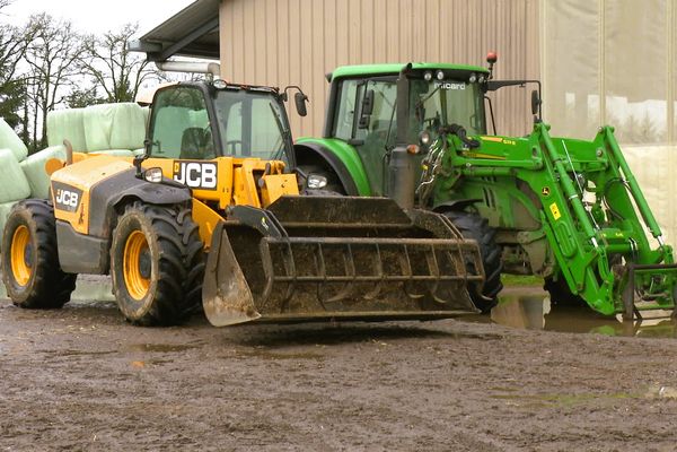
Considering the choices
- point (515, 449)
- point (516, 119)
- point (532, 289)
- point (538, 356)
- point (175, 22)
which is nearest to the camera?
point (515, 449)

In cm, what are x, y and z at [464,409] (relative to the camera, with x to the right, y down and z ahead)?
(69, 100, 695)

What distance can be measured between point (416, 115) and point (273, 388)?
598 cm

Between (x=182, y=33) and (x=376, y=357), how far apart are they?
14.6m

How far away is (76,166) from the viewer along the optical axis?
1282cm

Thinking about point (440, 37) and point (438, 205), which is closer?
point (438, 205)

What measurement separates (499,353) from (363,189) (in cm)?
465

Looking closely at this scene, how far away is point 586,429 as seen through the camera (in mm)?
6348

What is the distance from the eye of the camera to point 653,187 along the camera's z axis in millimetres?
16297

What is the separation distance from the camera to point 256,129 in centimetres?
1174

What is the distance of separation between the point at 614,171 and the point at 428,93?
2.11m

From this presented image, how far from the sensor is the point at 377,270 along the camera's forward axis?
33.1 feet

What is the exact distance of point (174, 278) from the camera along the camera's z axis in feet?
34.5

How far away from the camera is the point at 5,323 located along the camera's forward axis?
11648 millimetres

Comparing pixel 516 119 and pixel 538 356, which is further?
pixel 516 119

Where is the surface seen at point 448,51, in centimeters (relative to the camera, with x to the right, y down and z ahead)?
(163, -258, 1881)

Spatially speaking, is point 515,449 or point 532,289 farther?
point 532,289

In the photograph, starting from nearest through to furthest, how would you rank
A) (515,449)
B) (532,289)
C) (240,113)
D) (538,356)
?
(515,449)
(538,356)
(240,113)
(532,289)

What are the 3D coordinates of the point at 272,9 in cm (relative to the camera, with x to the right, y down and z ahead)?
(-106, -347, 2041)

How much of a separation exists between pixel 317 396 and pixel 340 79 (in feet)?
23.3

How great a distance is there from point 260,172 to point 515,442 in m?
5.65

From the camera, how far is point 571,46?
1723cm

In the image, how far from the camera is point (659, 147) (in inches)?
644
